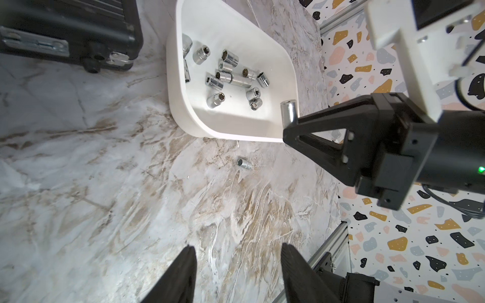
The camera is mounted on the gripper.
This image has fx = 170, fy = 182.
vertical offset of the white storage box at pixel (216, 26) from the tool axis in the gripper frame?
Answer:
133 mm up.
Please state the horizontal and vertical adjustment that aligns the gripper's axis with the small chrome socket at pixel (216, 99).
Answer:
34 mm to the left, 47 mm up.
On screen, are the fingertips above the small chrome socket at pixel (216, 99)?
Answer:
No.
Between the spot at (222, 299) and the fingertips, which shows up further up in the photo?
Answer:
The fingertips.
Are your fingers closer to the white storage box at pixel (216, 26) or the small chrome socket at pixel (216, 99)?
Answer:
The small chrome socket.
